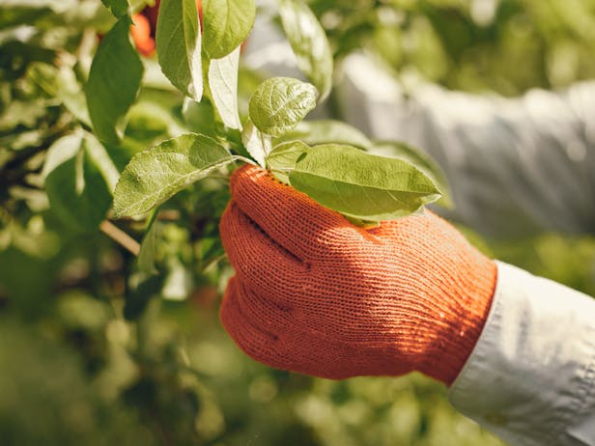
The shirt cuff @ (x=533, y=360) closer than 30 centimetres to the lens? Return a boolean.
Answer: false
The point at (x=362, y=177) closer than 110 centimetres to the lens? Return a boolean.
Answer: true
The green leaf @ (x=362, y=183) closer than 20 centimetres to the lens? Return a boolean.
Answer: false
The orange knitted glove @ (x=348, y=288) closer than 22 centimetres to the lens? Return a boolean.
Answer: false
